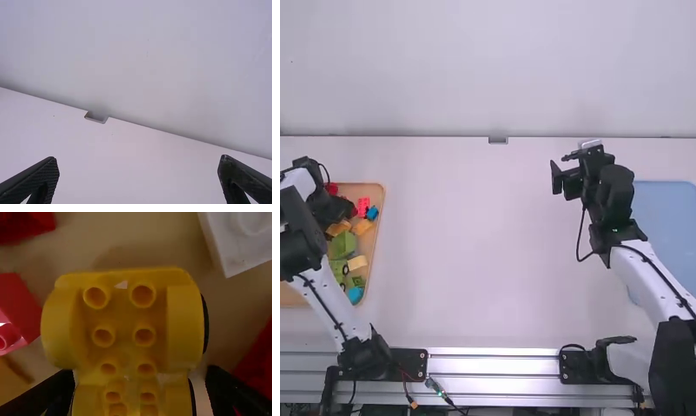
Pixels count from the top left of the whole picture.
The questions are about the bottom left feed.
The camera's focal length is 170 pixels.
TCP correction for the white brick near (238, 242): right: 3.6 cm, then up: 7.0 cm
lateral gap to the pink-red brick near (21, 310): left: 5.7 cm
